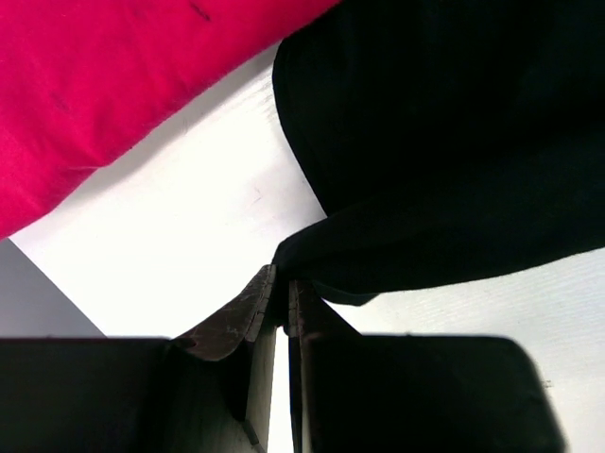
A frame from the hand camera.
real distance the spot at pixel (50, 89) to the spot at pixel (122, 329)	23 cm.
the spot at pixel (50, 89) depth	12 cm.
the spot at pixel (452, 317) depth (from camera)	22 cm.
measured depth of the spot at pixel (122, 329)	30 cm.
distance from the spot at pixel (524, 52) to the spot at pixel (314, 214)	12 cm.
